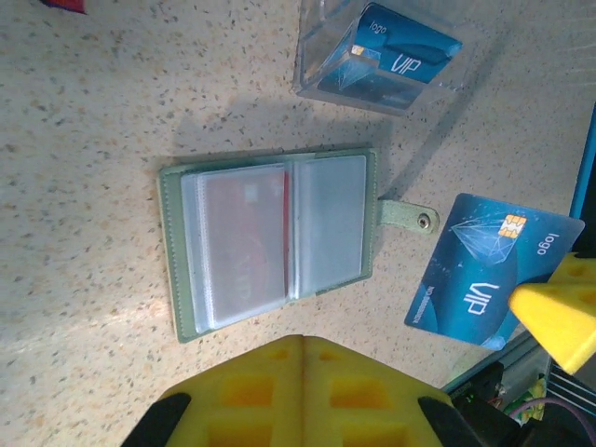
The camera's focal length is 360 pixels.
Quick one: tapping the blue card at (475, 274) to move it farther from the red card at (250, 234). right or left side, as seen in the image?
Left
Is the pixel column number of the card holder at (169, 252) higher than that of the image's centre column?
No
If the blue card at (475, 274) is to end up where the red card at (250, 234) is now, must it go right or left in the camera view?
Left
